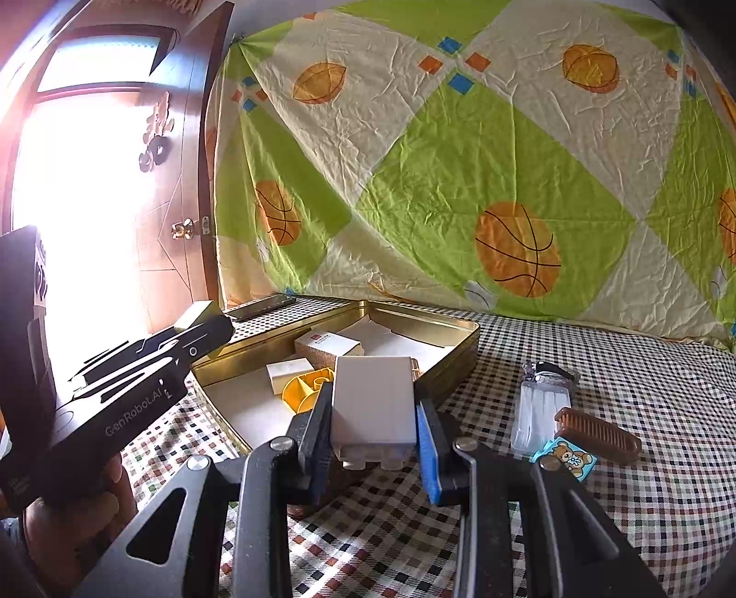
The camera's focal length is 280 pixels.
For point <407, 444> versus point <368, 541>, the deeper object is point <368, 541>.
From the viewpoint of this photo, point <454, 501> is 6 cm away.
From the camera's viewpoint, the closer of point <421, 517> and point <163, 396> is point <163, 396>.
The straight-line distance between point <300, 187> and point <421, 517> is 62 cm.
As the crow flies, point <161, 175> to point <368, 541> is 119 cm.
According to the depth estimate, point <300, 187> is 57 cm from the camera.
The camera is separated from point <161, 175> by 74 cm.
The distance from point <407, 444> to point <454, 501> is 3 cm.
